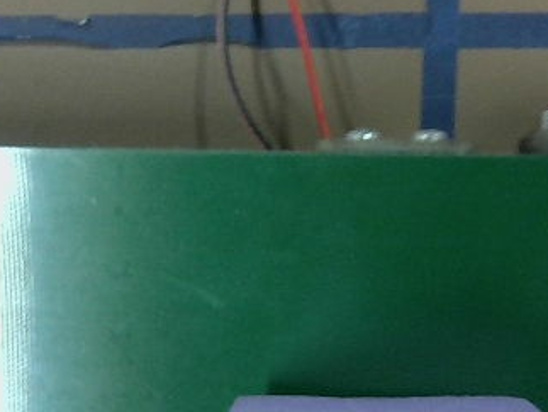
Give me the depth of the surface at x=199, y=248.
18cm.

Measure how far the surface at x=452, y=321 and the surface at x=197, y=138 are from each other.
11cm.

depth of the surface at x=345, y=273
17cm.

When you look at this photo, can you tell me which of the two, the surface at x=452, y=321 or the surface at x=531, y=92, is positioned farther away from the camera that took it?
The surface at x=531, y=92.

